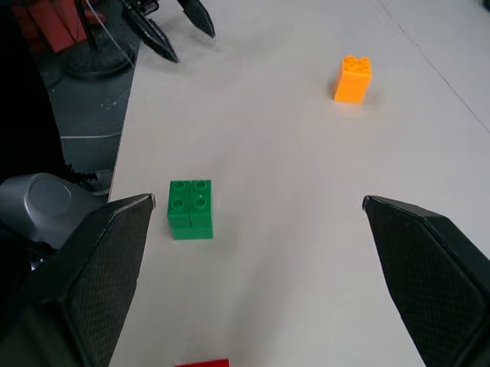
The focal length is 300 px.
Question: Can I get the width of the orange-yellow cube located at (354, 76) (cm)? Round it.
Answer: I'd say 3 centimeters.

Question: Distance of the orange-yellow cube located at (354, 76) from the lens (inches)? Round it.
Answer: Roughly 12 inches from the viewpoint.

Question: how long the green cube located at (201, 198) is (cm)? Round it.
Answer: Somewhere around 3 centimeters.

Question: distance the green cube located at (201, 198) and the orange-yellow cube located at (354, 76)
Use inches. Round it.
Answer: Looks like 8 inches.

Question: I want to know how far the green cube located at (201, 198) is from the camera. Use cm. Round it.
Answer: It's roughly 21 centimeters from the lens.

